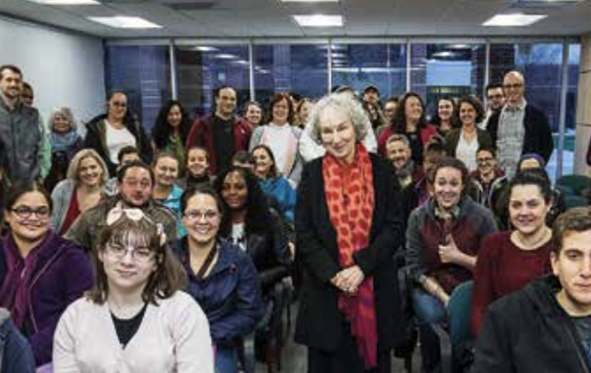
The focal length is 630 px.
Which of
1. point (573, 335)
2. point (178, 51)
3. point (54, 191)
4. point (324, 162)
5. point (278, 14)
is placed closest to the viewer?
point (573, 335)

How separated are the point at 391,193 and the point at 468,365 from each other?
0.81 metres

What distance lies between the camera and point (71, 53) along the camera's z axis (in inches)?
399

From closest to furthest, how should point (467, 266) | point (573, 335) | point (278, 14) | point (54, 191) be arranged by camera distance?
point (573, 335) → point (467, 266) → point (54, 191) → point (278, 14)

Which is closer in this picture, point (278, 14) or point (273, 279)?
point (273, 279)

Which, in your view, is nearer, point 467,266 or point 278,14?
point 467,266

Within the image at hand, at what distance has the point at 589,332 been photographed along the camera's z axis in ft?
6.03

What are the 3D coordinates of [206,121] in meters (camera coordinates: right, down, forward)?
(-0.76, -0.56, 5.51)

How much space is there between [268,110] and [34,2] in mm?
3090

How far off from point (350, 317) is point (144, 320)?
94 cm

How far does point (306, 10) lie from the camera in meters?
7.55

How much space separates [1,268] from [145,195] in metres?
1.04

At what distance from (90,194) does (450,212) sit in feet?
6.85

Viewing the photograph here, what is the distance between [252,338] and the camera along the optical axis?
2.69 metres

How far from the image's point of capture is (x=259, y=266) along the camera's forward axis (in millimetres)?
3448

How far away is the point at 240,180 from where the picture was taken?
3500 mm

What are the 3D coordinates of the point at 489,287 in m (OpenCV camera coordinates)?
(0.82, 0.43, 2.63)

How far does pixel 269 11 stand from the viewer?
304 inches

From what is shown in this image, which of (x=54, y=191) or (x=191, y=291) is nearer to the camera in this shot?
(x=191, y=291)

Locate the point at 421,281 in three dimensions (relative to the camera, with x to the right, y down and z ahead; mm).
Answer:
(665, 501, 3300)

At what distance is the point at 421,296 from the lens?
129 inches

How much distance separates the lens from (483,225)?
3.24 meters

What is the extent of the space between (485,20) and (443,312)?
649cm
